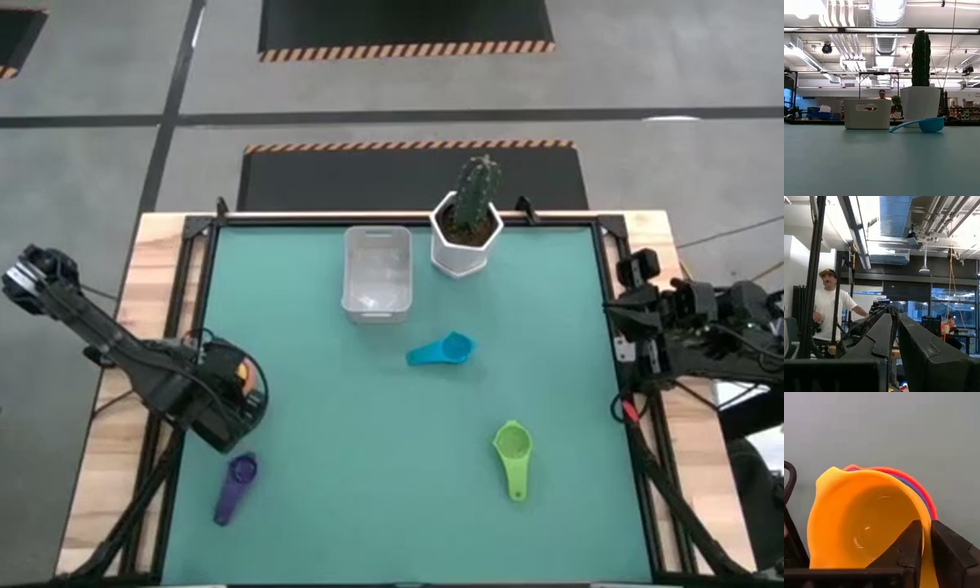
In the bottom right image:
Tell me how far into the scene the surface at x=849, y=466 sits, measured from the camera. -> 0.19 m
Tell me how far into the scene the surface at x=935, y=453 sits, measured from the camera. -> 0.18 m
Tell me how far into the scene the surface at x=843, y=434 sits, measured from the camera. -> 0.21 m
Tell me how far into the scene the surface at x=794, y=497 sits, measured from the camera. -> 0.20 m
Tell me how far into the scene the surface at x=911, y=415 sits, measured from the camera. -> 0.20 m
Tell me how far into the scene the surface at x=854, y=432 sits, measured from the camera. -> 0.21 m
